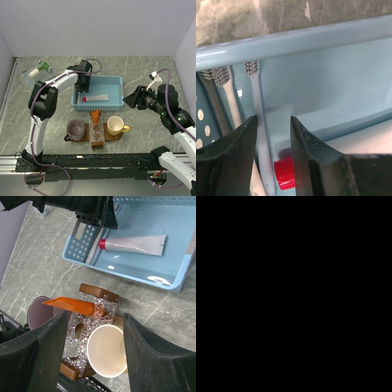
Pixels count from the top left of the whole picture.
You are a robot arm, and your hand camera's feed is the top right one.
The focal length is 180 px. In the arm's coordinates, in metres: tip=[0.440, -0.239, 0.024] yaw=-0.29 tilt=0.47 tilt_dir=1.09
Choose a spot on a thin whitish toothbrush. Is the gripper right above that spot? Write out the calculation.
Thin whitish toothbrush: pixel (256, 94)
Where the gripper would land: (273, 115)
Error right in the image ≈ -0.013 m
Error up in the image ≈ 0.022 m
Image right, in the arm's axes = (cos(yaw), sin(yaw)) = (cos(-0.29), sin(-0.29)) = (0.958, -0.286)
Image up, in the arm's axes = (-sin(yaw), cos(yaw)) = (0.286, 0.958)
Move = error right · image right + error up · image up = -0.013 · (0.958, -0.286) + 0.022 · (0.286, 0.958) = (-0.006, 0.025) m
New position = tip + move = (0.440, -0.239) + (-0.006, 0.025) = (0.434, -0.214) m
Length of the move = √((-0.006)² + 0.025²) = 0.026 m
Lined up (within 0.02 m)? 0.026 ≥ 0.02, so no
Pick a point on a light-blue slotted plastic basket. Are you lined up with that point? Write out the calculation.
Light-blue slotted plastic basket: pixel (279, 40)
Where the gripper would land: (273, 115)
Error right in the image ≈ -0.001 m
Error up in the image ≈ 0.072 m
Image right, in the arm's axes = (cos(yaw), sin(yaw)) = (cos(-0.29), sin(-0.29)) = (0.958, -0.286)
Image up, in the arm's axes = (-sin(yaw), cos(yaw)) = (0.286, 0.958)
Move = error right · image right + error up · image up = -0.001 · (0.958, -0.286) + 0.072 · (0.286, 0.958) = (0.020, 0.069) m
New position = tip + move = (0.440, -0.239) + (0.020, 0.069) = (0.460, -0.170) m
Length of the move = √(0.020² + 0.069²) = 0.072 m
Lined up (within 0.02 m)? 0.072 ≥ 0.02, so no
